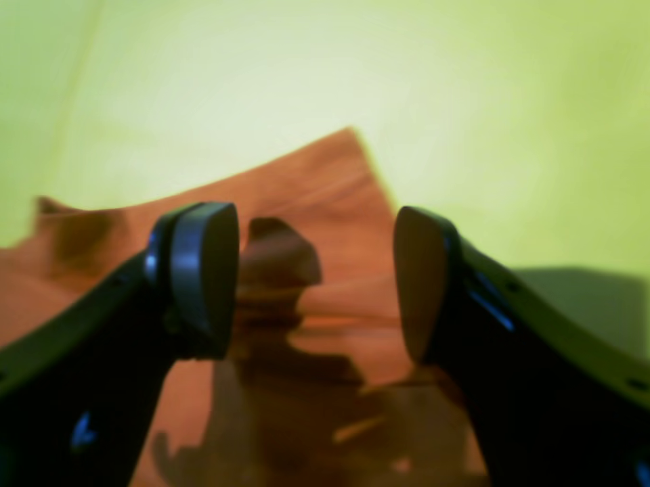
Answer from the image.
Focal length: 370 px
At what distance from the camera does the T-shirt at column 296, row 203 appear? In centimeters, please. Roughly 13.6 centimeters.
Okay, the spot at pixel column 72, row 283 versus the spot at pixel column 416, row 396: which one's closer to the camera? The spot at pixel column 416, row 396.
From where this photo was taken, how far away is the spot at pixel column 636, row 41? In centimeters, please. Roughly 11.7 centimeters.
